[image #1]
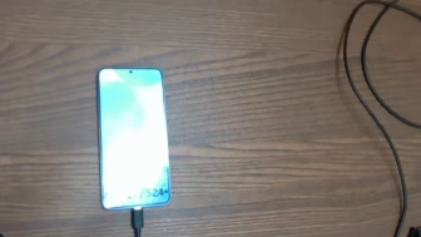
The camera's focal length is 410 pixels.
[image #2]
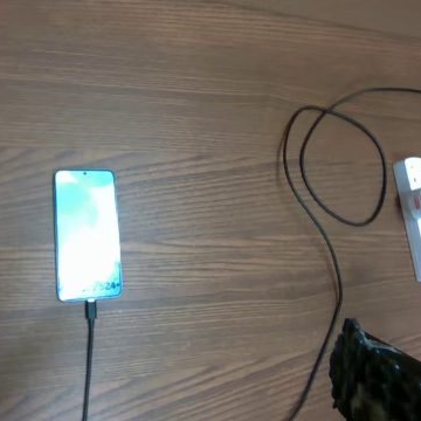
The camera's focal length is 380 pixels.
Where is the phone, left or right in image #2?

Left.

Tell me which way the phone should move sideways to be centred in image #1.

Right.

